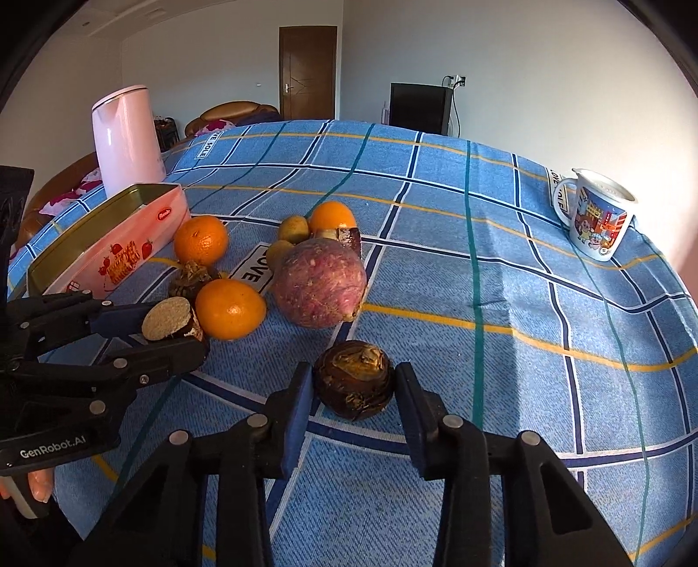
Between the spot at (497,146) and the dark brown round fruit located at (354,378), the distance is 153 cm.
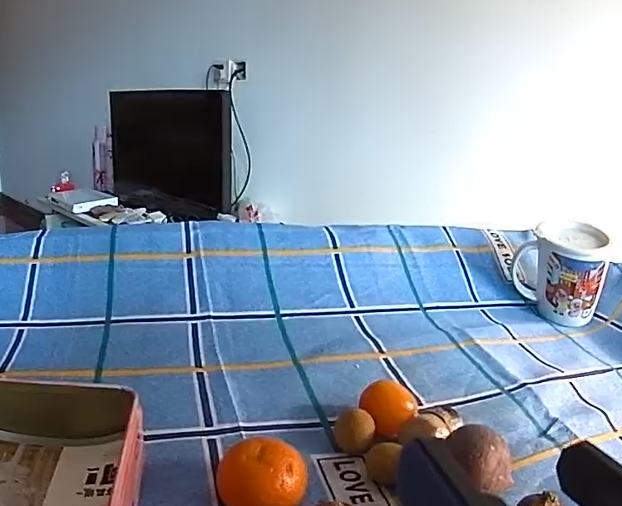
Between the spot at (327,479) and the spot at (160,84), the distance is 219 cm.
